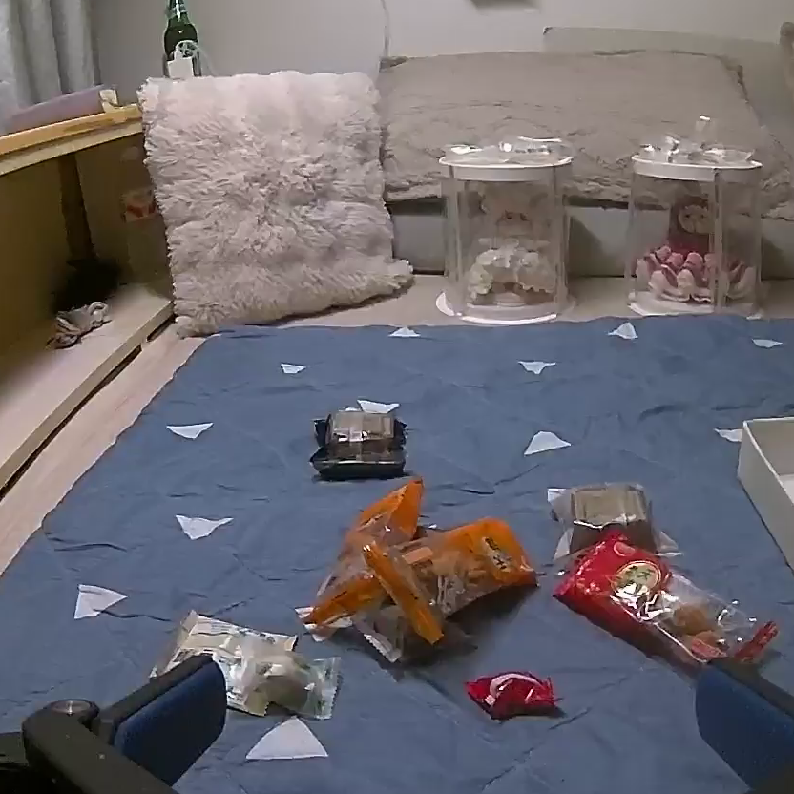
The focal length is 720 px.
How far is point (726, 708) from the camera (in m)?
0.123
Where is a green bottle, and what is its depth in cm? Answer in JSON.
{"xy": [184, 39], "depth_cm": 113.5}
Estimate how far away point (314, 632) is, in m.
0.416
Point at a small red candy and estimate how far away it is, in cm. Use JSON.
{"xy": [508, 694], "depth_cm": 36.1}
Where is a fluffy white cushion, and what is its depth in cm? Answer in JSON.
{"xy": [263, 168], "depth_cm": 83.3}
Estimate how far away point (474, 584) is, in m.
0.414
